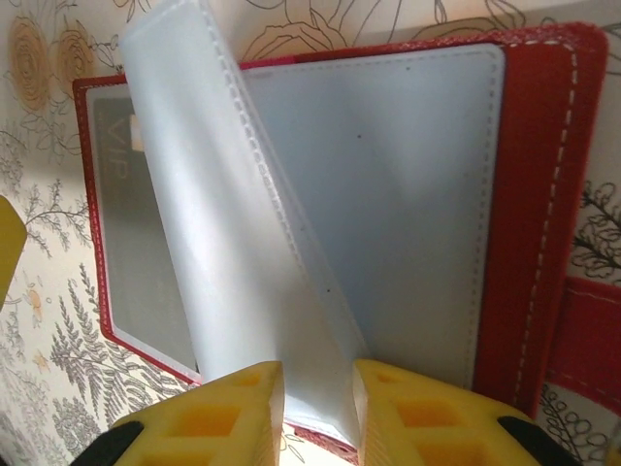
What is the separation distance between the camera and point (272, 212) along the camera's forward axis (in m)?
0.09

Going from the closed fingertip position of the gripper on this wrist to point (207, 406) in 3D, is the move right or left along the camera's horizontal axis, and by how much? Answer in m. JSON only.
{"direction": "left", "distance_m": 0.021}

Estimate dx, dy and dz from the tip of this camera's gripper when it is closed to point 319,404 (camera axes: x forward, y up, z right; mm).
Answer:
(4, -9, 0)

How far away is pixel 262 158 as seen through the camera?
89 millimetres

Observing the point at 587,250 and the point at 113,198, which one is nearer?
the point at 587,250

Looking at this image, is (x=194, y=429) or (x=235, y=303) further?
(x=235, y=303)

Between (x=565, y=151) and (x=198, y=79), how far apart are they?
7.9 cm

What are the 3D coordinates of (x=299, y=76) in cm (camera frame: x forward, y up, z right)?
(8.6, 3.6, -0.3)

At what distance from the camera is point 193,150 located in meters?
0.10

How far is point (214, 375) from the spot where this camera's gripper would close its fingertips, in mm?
38

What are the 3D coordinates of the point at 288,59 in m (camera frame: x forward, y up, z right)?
(0.089, 0.041, -0.006)

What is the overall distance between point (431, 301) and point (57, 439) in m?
0.28

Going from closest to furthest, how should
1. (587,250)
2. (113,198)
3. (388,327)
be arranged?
(587,250) → (388,327) → (113,198)

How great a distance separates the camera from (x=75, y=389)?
21.2 cm

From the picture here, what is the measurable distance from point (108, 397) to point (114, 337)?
47 millimetres

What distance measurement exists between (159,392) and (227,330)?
7.8cm

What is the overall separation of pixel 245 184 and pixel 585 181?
6.9 cm

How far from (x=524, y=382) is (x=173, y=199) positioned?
3.73 inches

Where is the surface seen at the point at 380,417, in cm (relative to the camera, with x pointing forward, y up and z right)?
(6.4, -3.2, 1.2)

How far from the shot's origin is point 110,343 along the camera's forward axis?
177mm

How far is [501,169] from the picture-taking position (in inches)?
2.69

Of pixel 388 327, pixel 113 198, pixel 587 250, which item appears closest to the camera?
pixel 587 250

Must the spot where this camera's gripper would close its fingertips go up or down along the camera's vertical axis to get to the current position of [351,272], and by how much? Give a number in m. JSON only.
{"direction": "up", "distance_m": 0.026}

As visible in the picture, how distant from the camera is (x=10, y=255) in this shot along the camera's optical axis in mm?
106

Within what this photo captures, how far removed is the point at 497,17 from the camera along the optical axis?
6.7 centimetres

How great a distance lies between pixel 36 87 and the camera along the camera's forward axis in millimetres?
168

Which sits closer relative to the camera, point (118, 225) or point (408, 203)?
point (408, 203)
